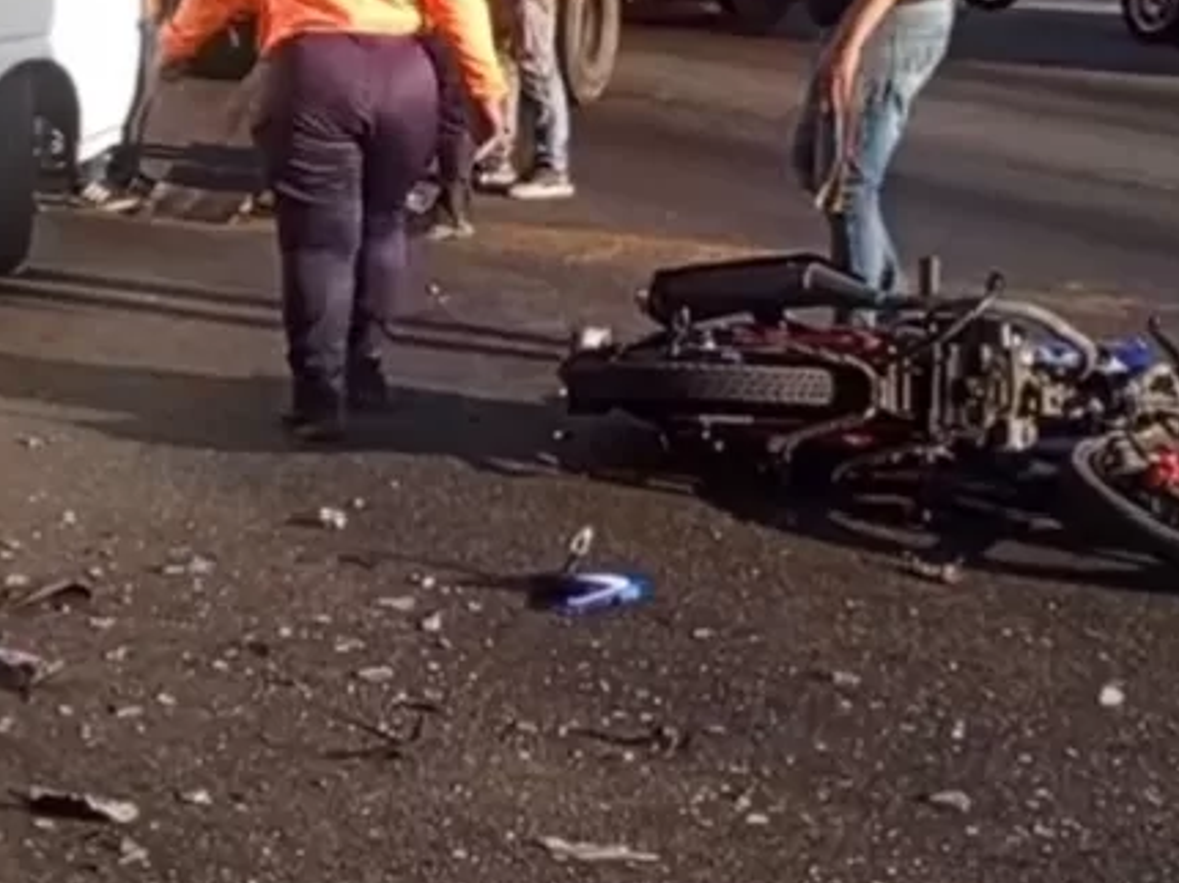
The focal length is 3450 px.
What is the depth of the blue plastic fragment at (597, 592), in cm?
687.9
